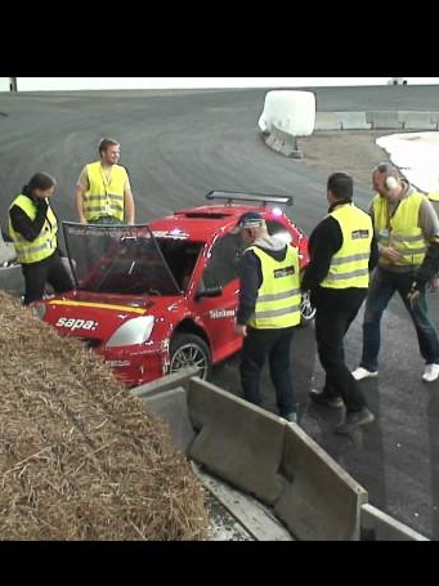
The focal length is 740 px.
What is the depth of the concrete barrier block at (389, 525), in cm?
446.1
